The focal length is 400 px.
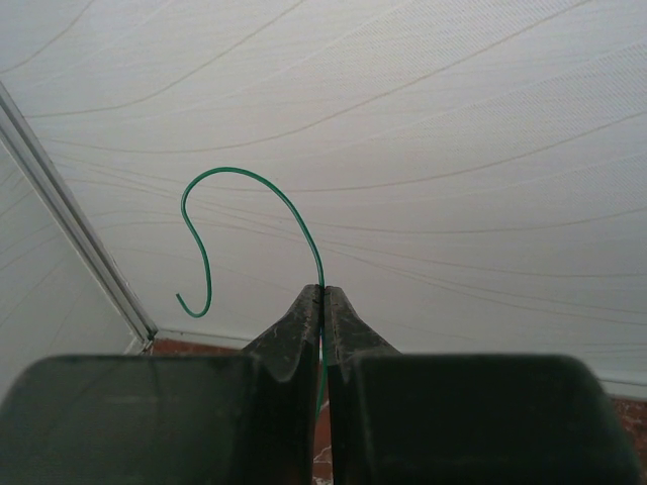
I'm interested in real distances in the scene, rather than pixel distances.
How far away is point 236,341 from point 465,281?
0.443m

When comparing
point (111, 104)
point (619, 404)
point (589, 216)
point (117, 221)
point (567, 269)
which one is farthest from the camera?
point (117, 221)

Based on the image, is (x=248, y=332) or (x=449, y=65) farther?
(x=248, y=332)

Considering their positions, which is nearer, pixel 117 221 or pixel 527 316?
pixel 527 316

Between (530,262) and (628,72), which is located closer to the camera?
(628,72)

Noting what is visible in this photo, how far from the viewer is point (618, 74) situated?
0.333 m

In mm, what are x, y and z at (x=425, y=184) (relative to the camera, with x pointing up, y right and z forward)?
(69, 112, 449)

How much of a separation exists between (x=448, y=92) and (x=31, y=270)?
25.90 inches

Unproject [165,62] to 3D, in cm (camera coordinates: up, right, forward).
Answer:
(20.7, -18.1, 44.4)

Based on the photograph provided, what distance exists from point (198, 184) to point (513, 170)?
0.394m

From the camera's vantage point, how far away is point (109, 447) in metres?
0.032

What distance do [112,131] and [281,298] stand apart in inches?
13.61

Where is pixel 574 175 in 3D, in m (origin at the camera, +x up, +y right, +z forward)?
(0.071, 0.250, 0.396)

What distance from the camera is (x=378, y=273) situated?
55.7 cm

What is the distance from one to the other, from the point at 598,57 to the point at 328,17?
0.778 ft

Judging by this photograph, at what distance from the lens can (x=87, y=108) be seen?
51.8 cm

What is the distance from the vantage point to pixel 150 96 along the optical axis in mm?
478

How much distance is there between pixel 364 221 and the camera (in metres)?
0.506

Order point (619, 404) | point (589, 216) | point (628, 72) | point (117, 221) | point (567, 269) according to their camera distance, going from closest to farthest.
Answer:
point (628, 72) → point (589, 216) → point (567, 269) → point (619, 404) → point (117, 221)

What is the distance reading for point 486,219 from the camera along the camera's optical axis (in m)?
0.456

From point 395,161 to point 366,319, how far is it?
0.934 ft

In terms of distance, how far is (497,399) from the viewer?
0.034 metres

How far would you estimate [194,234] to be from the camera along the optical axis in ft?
2.017
